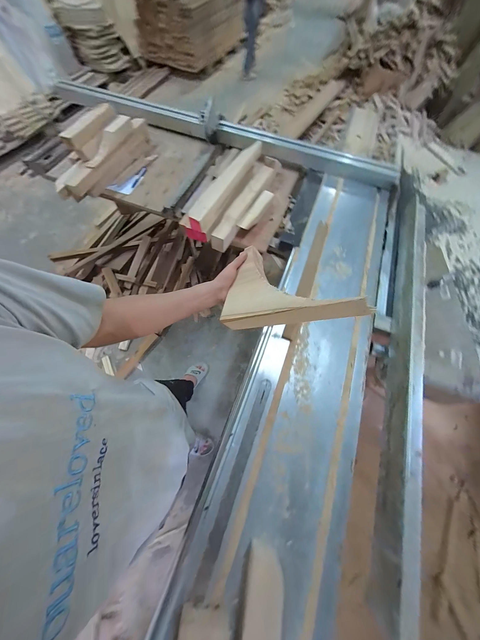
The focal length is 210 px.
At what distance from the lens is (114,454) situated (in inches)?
9.52

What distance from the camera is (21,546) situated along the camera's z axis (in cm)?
14.7

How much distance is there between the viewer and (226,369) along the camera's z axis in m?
1.442

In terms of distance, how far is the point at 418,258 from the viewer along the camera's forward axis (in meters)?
0.740

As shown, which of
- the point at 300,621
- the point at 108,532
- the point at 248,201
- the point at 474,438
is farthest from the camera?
the point at 474,438

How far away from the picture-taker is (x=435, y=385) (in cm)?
54.3

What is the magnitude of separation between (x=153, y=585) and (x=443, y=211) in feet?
7.259

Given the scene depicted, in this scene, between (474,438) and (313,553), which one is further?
(474,438)

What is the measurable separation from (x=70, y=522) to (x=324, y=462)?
0.508 metres

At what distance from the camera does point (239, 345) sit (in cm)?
148.6

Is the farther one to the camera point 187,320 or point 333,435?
point 187,320

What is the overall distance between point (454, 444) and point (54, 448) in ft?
6.766

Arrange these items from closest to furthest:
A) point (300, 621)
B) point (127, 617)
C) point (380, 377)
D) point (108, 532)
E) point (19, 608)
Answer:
point (19, 608)
point (108, 532)
point (300, 621)
point (380, 377)
point (127, 617)

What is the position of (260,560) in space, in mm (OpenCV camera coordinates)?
(41, 488, 428)

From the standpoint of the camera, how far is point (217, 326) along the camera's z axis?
1.525m

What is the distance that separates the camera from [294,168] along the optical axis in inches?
41.03

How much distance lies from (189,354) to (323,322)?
1.024 meters

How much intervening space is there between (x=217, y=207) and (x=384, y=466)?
0.948 meters

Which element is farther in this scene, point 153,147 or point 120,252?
point 120,252

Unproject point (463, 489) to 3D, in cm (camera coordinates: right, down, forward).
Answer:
(127.3, 96.3, 119.8)

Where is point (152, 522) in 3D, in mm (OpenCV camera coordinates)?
(-137, 315, 328)

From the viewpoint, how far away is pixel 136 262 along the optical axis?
1.600m

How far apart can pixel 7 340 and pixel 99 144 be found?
1044 mm
